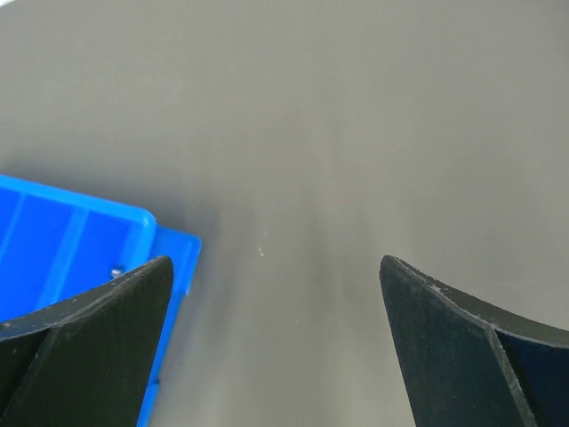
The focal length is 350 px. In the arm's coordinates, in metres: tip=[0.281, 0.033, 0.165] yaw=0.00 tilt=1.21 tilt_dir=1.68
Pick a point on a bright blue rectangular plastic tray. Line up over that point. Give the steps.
Bright blue rectangular plastic tray: at (84, 239)
Spot straight below the gripper: (331, 296)
Error right in the picture: about -0.260 m
Error up in the picture: about 0.065 m
Picture right, in the arm's axes = (cos(yaw), sin(yaw)) = (cos(0.00), sin(0.00)) = (1.000, 0.000)
Picture up, in the arm's axes = (-sin(yaw), cos(yaw)) = (0.000, 1.000)
Move = error right * picture right + error up * picture up = -0.260 * (1.000, 0.000) + 0.065 * (0.000, 1.000) = (-0.260, 0.065) m
Target = tip + move = (0.281, 0.033) + (-0.260, 0.065) = (0.021, 0.098) m
Length of the move = sqrt((-0.260)^2 + 0.065^2) = 0.268 m
Lined up before the move (within 0.02 m)? 0.268 >= 0.02, so no
